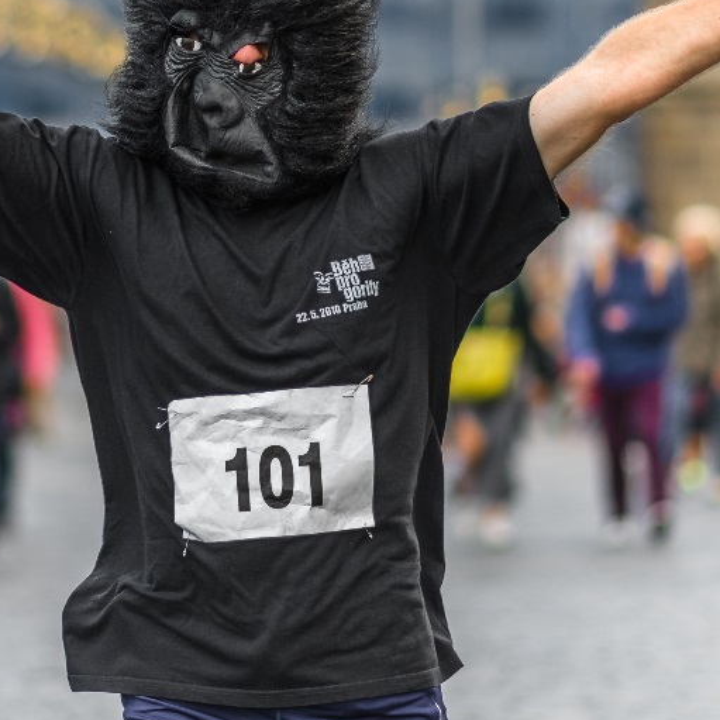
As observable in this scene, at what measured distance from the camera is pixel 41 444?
83.9 feet

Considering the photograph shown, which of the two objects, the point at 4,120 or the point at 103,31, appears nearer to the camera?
the point at 4,120

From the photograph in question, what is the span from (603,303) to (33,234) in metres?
11.9

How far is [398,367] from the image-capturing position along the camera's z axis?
3.80 metres

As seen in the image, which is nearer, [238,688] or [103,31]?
[238,688]

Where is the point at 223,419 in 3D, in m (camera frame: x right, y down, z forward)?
(-0.16, 0.07, 3.72)

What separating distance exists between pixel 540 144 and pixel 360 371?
14.1 inches

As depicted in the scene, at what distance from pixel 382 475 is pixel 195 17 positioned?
0.59 meters

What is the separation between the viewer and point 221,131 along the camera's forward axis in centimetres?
377

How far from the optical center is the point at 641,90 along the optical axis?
3.81 m

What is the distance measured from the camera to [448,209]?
3847 mm

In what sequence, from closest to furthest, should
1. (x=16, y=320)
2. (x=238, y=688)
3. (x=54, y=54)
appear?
1. (x=238, y=688)
2. (x=16, y=320)
3. (x=54, y=54)

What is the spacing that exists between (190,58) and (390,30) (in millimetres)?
56505

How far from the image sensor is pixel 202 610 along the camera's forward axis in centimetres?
374

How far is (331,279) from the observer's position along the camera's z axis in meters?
3.74

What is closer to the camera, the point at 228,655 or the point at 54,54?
the point at 228,655

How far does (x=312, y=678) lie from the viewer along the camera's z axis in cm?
371

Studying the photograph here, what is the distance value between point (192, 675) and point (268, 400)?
0.33 metres

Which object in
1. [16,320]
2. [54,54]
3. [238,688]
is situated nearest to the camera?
[238,688]

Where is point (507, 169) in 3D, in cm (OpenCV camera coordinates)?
(18, -23, 385)

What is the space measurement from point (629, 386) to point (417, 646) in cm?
1189

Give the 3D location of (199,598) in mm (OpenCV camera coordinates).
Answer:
(-187, 277, 3745)

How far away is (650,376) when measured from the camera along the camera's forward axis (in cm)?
1560
